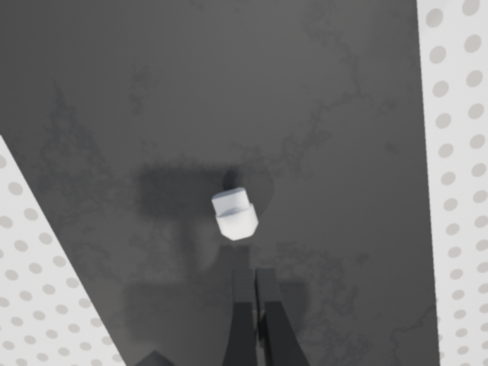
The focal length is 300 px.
Question: Hey, is the spot at pixel 62,141 within 70 millimetres of your fingertips right now? Write 1 for yes and 0 for no.
Answer: 0

Question: In the approach direction, what's the distance between the fingertips and the plug at pixel 235,213? Answer in a sentence.
Answer: The forward distance from the fingertips along the gripper's pointing direction to the plug at pixel 235,213 is 51 millimetres.

Question: In which direction and by how much should the end effector translate sideways to align with the plug at pixel 235,213? Answer in a sentence.
Answer: In the left-right direction, the plug at pixel 235,213 is displaced from the claw by 8 millimetres to the left.

Question: Operator question: how far should I jog the arm left/right and up/down to center on the spot at pixel 241,144? Answer in a sentence.
Answer: Aligning the claw with the spot at pixel 241,144 in the gripper's own frame takes 4 millimetres to the left and 54 millimetres up.

Question: fingers to the spot at pixel 153,219 how far
Answer in a sentence.
Answer: Distance from the claw tips to the spot at pixel 153,219 is estimated at 93 millimetres.

Question: how far forward must the claw go to be level with the spot at pixel 241,144
Answer in a sentence.
Answer: Looking down the gripper's axis, the fingertips are behind the spot at pixel 241,144 by 66 millimetres.

